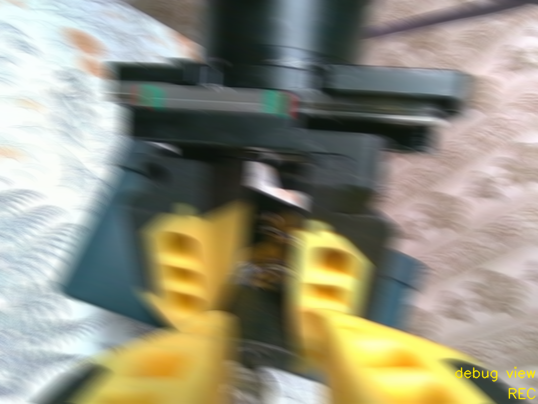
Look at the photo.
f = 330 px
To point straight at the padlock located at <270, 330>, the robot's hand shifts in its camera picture down.
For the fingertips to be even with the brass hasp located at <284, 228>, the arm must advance 0.07 meters.
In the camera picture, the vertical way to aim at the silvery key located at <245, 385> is down.
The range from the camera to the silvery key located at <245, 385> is 0.10 meters.
